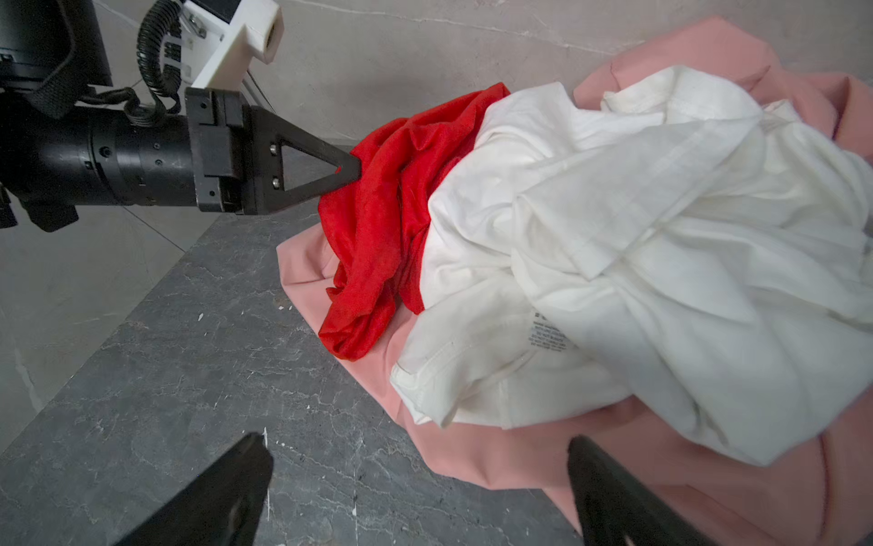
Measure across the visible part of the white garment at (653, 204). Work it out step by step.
True size: about 19.6 cm
Edges: (630, 391), (670, 68)
Size in pixels = sqrt((670 - 630)^2 + (391 - 68)^2) = 325 px
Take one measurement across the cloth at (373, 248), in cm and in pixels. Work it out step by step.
True size: about 21.0 cm
Edges: (332, 353), (428, 110)
Size in pixels = sqrt((428 - 332)^2 + (353 - 110)^2) = 261 px
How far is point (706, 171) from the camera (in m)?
0.15
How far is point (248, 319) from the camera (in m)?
0.37
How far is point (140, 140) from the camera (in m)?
0.18
